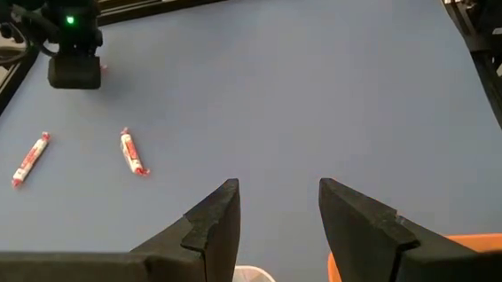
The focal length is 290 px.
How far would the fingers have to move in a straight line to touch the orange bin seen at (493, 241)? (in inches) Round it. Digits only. 6
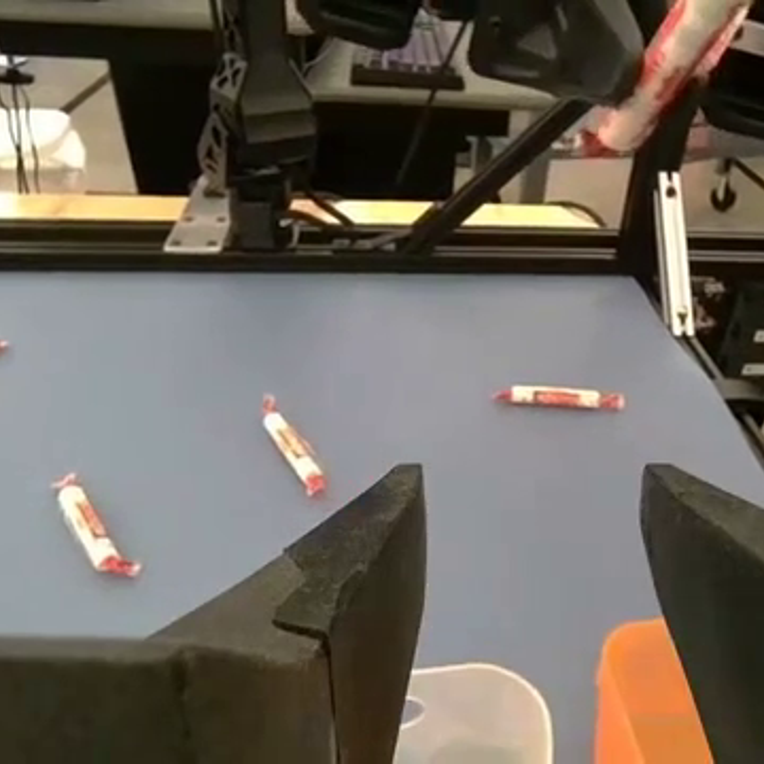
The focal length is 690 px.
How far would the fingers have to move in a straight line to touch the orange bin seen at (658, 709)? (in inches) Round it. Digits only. 10
